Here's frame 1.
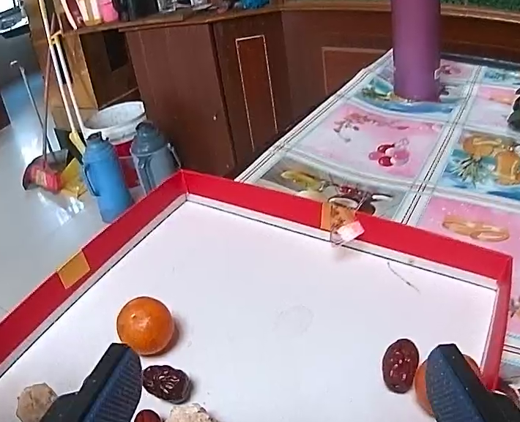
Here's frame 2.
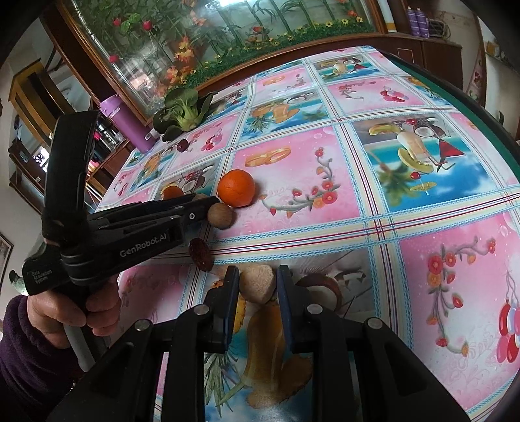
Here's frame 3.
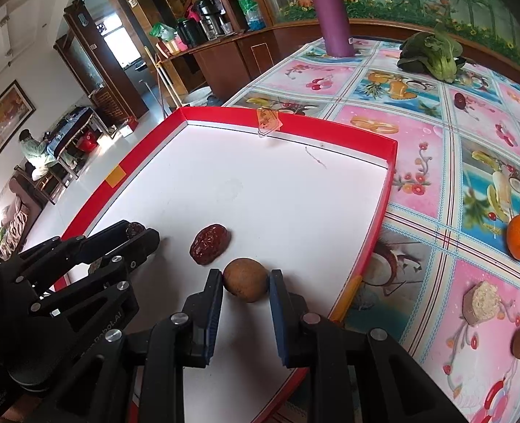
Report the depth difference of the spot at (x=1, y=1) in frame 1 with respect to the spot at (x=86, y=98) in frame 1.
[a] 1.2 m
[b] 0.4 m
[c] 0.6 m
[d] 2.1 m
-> d
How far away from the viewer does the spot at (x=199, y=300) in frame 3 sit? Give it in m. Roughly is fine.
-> 0.1 m
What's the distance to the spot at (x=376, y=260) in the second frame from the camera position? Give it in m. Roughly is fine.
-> 0.1 m
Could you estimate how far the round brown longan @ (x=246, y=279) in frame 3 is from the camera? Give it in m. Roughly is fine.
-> 0.1 m
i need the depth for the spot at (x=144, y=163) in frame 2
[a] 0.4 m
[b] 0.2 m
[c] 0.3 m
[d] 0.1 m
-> a
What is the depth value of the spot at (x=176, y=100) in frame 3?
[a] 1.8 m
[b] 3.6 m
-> a
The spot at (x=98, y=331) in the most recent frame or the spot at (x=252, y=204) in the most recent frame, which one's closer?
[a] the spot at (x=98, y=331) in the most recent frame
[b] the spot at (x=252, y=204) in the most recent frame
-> a
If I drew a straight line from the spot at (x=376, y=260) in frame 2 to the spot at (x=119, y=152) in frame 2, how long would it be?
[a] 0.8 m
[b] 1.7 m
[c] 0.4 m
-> b
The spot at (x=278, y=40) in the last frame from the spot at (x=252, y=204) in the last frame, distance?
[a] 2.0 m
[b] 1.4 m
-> b
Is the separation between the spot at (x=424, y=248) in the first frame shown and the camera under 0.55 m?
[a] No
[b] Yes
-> b
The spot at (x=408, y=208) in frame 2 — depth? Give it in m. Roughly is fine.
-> 0.1 m
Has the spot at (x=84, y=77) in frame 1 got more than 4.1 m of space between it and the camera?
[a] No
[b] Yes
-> a
